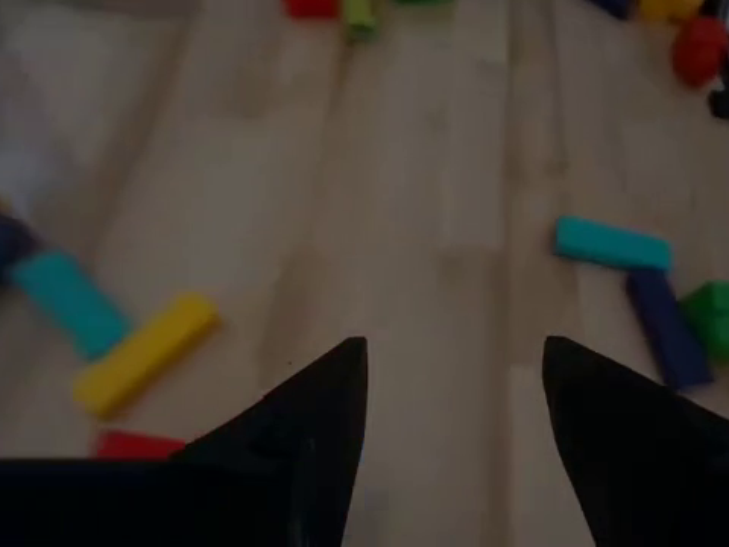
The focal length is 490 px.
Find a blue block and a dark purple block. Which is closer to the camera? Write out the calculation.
Blue block: pixel (600, 243), depth ~ 31.6 cm
Dark purple block: pixel (675, 347), depth ~ 28.6 cm
Depths: 28.6 < 31.6
Closer to the camera: dark purple block
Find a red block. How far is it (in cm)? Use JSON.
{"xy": [120, 445], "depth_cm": 21.4}
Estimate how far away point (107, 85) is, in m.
0.359
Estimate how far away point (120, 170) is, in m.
0.324
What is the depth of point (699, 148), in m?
0.391
